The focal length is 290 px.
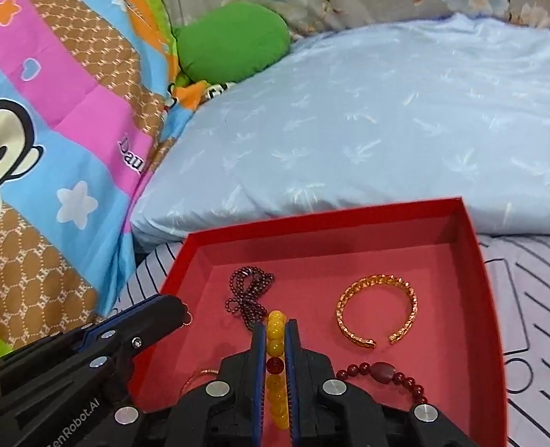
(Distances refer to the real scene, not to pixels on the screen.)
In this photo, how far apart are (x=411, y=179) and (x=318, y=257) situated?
0.354ft

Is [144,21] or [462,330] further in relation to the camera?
[144,21]

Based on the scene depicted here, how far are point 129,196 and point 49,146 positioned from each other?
15.1 centimetres

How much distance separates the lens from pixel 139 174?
427 mm

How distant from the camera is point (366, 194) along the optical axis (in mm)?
242

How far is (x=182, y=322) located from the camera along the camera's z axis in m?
0.143

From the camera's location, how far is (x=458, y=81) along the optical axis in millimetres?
345

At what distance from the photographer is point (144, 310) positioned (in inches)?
4.97

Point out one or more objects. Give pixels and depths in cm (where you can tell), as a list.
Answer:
- yellow bead bracelet (275,348)
- textured gold cuff (377,310): 19.5 cm
- red tray (484,301): 13.2 cm
- dark bead strand (248,294)

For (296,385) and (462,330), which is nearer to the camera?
(296,385)

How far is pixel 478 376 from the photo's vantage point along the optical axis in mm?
124

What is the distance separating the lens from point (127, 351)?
0.323 ft

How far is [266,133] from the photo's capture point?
398 millimetres

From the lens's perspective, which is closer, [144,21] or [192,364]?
[192,364]

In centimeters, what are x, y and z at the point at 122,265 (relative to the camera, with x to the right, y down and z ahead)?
(-21.5, 5.4, 37.3)

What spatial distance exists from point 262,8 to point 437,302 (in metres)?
0.949

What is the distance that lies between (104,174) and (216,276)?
239 millimetres

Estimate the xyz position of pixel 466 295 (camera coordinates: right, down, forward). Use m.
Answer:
(0.132, 0.045, 0.168)
